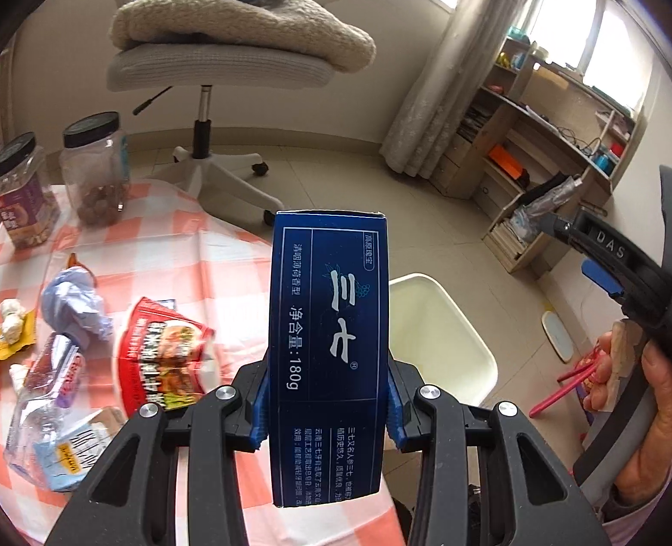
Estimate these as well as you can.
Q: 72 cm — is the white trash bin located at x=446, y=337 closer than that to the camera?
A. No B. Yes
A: B.
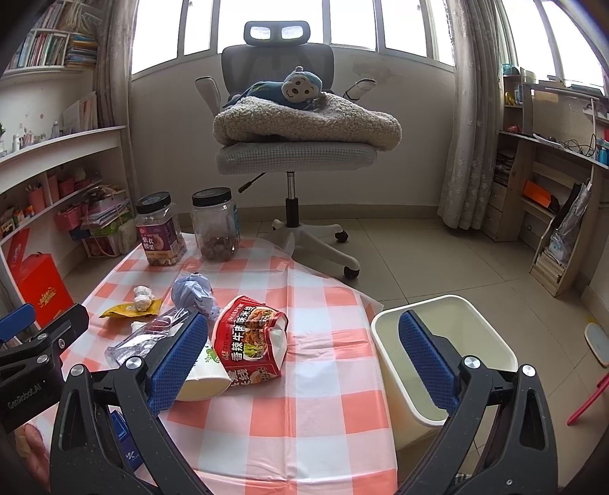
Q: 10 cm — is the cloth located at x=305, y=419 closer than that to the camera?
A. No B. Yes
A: A.
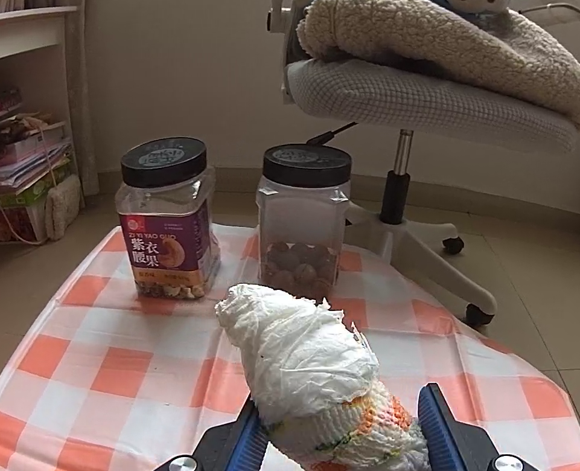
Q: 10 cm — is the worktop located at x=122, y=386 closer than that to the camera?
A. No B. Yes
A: A.
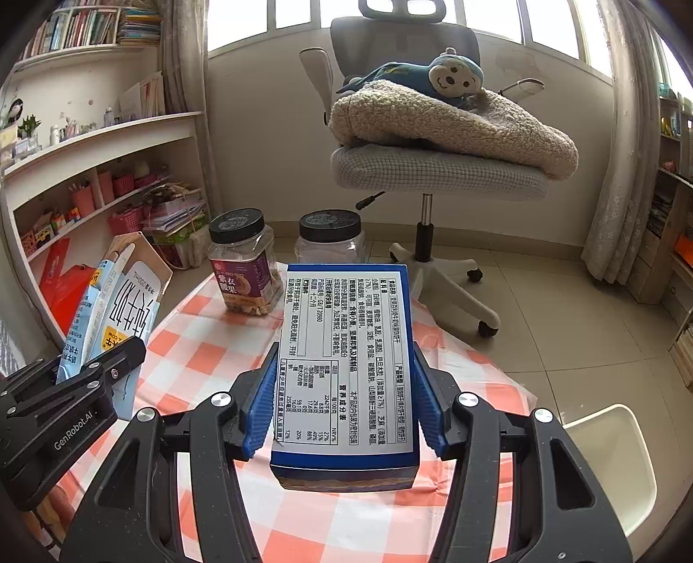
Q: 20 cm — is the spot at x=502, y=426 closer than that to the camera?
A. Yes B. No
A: A.
